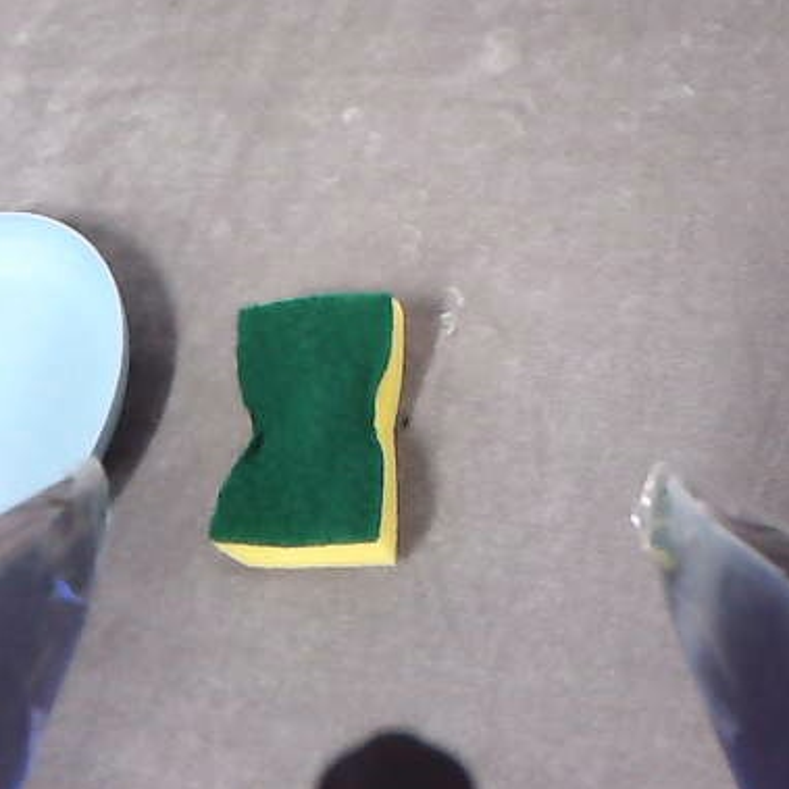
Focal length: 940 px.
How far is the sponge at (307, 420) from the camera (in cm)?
36.5
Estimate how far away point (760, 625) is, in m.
0.08
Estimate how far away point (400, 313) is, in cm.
37.4
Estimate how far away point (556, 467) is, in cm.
34.8
